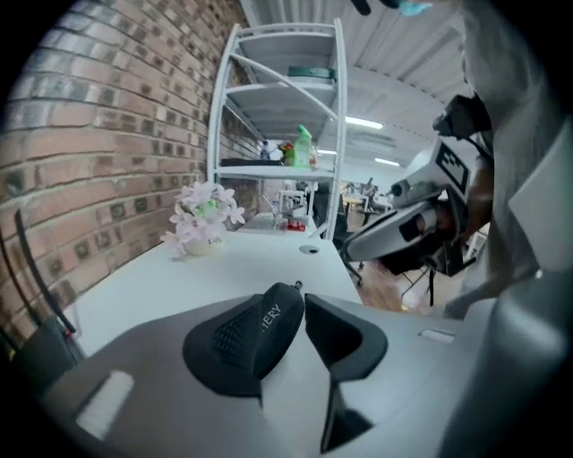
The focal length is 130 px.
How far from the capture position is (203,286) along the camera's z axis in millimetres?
237

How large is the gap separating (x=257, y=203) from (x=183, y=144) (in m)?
1.072

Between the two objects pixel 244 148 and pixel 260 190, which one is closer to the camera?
pixel 244 148

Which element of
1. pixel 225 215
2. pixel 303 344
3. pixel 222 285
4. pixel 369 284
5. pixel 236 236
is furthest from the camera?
pixel 369 284

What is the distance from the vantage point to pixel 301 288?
258 mm

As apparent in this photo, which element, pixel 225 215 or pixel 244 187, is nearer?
pixel 225 215

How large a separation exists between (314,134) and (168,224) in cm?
120.6

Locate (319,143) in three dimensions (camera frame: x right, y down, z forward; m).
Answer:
(0.333, -0.867, 1.213)

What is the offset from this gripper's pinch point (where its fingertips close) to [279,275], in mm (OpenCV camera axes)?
(-22, 51, 181)

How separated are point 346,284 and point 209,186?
0.410 m

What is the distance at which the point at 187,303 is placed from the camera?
19.1 cm

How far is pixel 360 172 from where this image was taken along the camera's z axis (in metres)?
4.628

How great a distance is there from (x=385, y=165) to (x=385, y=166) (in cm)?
3.6

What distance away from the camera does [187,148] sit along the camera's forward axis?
1.410 feet

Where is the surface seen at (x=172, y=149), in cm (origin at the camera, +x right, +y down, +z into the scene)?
(-40.9, -28.6, 35.8)

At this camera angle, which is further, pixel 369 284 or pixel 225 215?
pixel 369 284

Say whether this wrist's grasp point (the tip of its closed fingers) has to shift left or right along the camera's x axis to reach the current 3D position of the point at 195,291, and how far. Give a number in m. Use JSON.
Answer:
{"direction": "left", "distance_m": 0.185}

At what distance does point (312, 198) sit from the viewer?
1447 millimetres

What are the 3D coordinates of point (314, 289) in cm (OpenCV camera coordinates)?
(5.8, 12.3, 25.8)

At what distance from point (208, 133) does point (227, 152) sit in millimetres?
220

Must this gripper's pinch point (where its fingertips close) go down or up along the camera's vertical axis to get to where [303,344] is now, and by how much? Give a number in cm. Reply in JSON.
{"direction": "down", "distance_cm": 10.6}

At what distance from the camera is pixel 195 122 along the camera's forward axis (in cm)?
42.6

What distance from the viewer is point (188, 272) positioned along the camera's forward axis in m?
0.269

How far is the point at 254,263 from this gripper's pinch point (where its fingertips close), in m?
0.240

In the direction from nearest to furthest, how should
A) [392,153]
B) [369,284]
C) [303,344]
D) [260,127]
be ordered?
[303,344] < [260,127] < [369,284] < [392,153]

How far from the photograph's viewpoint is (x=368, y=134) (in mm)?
3234

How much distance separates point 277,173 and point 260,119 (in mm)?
623
